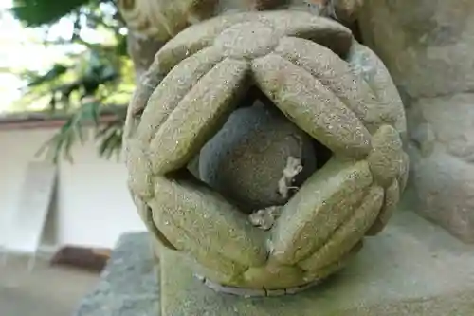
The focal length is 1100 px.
Give your best guess for how wide the stone ball located at (255, 157) is. I need it in centimetres. Use a full sentence.
=> For the stone ball located at (255, 157), the width is 9.0 centimeters.
